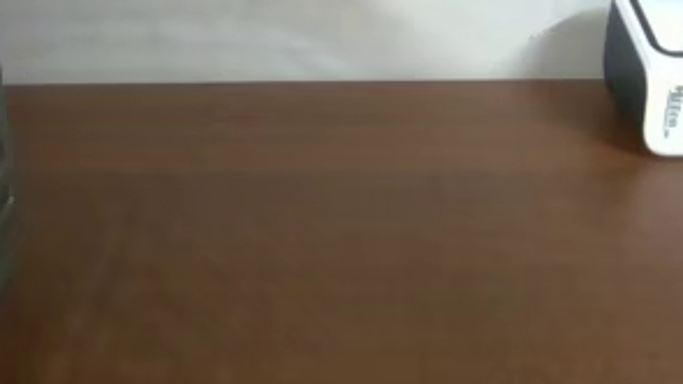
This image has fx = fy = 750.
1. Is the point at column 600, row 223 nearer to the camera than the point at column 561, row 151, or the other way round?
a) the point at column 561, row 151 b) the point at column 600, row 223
b
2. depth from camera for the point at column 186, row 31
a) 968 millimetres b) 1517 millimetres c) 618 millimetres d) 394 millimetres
c
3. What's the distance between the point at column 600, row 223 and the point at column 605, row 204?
22 millimetres
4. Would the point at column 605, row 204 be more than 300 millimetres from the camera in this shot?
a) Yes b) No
a
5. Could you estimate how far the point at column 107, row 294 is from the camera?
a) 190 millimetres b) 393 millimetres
b
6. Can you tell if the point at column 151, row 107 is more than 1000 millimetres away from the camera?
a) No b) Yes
a
